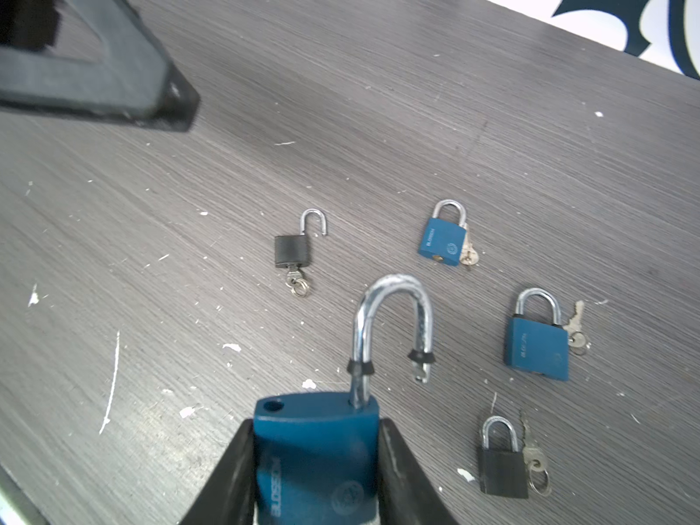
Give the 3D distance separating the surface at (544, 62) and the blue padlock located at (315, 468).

0.494 m

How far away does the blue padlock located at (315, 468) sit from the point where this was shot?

0.081 m

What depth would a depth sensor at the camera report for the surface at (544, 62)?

0.398 m

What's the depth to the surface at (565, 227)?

0.321 m

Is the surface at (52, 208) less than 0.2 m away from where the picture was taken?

nope

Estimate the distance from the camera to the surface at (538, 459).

0.245 m

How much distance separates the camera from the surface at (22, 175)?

0.294 m

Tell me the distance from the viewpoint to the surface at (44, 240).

0.272 m

